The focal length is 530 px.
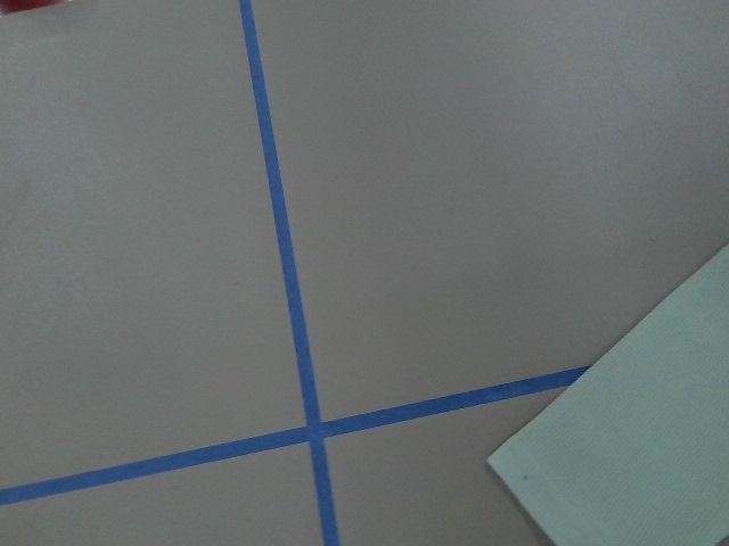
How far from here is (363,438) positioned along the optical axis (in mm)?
351

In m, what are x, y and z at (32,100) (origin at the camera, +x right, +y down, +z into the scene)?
(-0.273, -0.145, 0.433)

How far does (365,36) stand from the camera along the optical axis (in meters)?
0.43

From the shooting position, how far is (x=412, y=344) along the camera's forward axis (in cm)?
36.5

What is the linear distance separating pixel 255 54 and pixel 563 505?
40.3 cm

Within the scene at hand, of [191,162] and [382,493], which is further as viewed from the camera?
[191,162]

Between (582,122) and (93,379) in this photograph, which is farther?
(582,122)

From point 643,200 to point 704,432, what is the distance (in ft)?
0.53

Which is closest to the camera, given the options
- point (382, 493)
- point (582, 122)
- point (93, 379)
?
point (382, 493)

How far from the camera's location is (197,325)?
0.38 meters

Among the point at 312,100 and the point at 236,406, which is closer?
the point at 236,406

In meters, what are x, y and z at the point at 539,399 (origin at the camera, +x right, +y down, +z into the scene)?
(0.116, 0.082, 0.352)

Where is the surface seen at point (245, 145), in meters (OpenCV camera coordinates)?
(-0.093, -0.102, 0.412)

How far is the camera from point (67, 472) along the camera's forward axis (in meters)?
0.35

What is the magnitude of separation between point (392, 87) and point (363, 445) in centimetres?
27.1

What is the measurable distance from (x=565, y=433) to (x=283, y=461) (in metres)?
0.18

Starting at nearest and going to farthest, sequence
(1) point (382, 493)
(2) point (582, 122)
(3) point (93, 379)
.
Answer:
(1) point (382, 493), (3) point (93, 379), (2) point (582, 122)

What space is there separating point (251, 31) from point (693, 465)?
1.494 feet

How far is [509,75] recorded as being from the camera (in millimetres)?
415

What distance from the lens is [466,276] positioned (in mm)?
375

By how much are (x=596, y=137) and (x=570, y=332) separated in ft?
0.50

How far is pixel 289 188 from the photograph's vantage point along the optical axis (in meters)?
0.40

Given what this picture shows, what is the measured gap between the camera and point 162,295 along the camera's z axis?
15.11 inches
